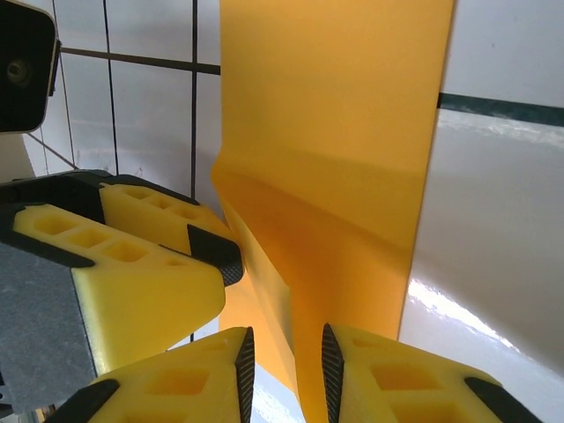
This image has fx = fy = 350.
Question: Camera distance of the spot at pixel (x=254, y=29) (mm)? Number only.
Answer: 132

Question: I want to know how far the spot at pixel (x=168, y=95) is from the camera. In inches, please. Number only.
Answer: 7.2

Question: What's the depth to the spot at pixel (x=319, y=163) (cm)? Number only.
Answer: 12.4

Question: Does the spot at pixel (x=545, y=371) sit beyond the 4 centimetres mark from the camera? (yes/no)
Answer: Yes

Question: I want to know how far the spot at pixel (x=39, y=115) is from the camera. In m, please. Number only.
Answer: 0.130

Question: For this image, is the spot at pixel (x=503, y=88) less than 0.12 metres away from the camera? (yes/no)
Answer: Yes

